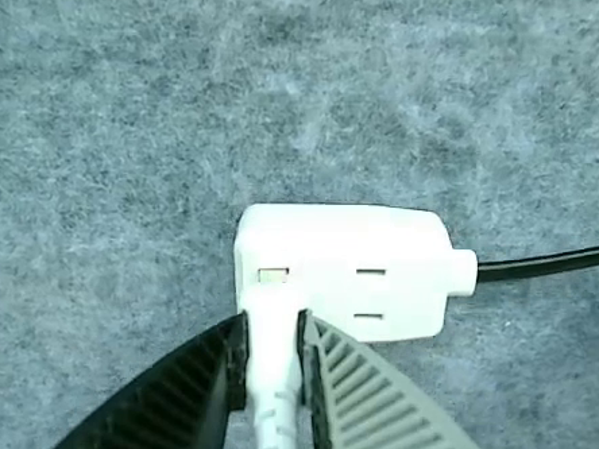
The z-distance from the camera to the white plastic outlet block @ x=362, y=258 is 0.142 metres.
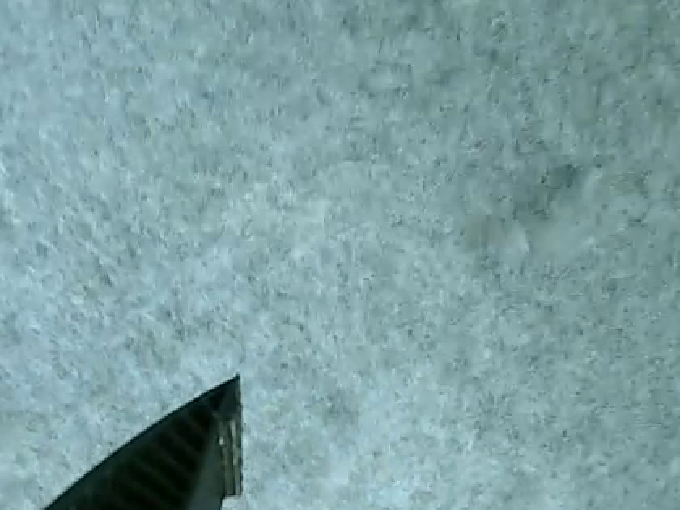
The z-distance from the camera to pixel x=214, y=149 is 0.177 metres.
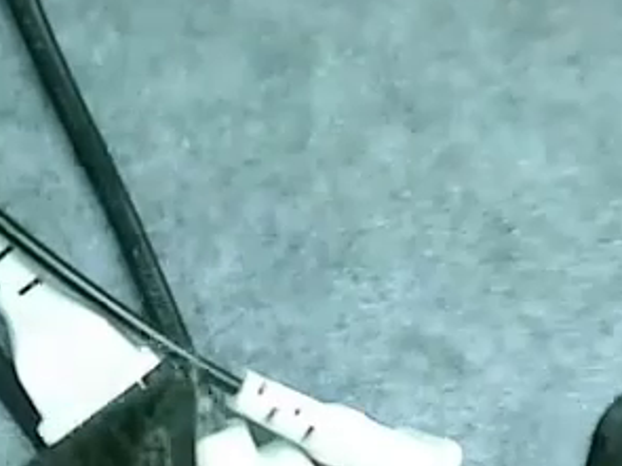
The z-distance from the camera to pixel x=74, y=119 is 0.169 metres.
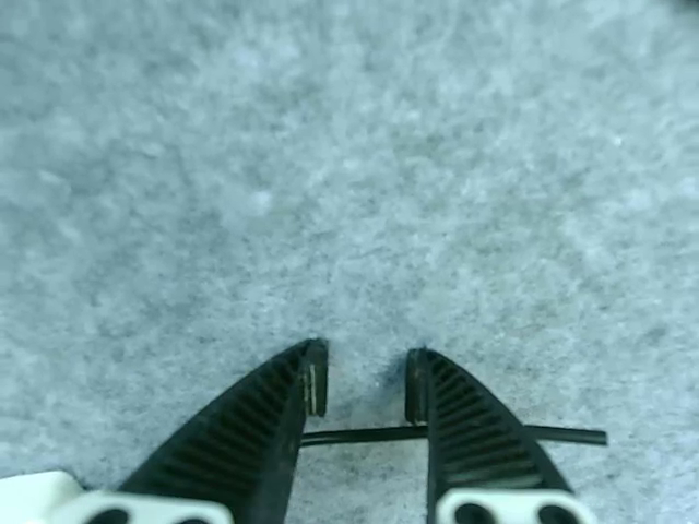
The z-distance from the camera to pixel x=659, y=48 is 0.085 metres.
